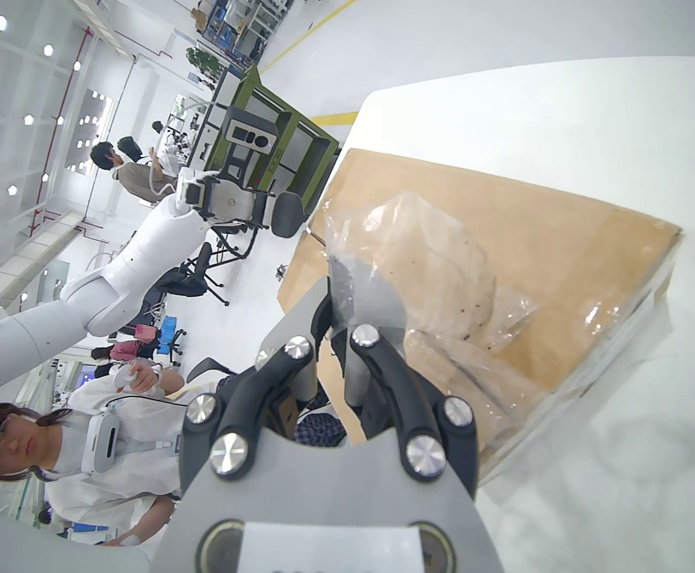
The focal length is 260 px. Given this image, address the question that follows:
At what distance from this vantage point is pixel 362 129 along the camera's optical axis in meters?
0.603

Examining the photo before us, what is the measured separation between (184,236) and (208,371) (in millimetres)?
795

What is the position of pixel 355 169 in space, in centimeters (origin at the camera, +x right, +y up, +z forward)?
(2.4, 13.4, 31.9)

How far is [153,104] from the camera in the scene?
4972mm

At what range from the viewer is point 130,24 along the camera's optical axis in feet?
14.249

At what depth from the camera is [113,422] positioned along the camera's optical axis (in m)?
0.694

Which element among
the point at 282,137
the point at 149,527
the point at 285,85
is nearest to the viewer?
the point at 149,527

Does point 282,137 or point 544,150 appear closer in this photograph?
point 544,150

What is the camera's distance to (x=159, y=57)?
4.737 meters

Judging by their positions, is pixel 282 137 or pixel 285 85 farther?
pixel 285 85

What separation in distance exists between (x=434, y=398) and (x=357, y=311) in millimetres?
41

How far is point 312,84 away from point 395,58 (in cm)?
128.0

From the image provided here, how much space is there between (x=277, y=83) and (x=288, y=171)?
283.3 cm

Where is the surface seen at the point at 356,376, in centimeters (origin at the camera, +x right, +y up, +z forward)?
(0.7, -3.5, 9.0)

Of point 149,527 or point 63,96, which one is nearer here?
point 149,527

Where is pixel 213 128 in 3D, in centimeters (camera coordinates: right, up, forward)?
(-79.1, 96.4, 163.8)

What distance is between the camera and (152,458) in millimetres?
721

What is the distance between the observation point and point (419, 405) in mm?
67

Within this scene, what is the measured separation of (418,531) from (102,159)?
9.921 ft

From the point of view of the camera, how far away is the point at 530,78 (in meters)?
0.321

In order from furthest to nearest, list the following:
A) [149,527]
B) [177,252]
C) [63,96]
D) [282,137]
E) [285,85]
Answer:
[63,96]
[285,85]
[282,137]
[149,527]
[177,252]

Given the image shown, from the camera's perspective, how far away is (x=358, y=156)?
322 millimetres

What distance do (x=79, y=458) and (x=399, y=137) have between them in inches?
45.25
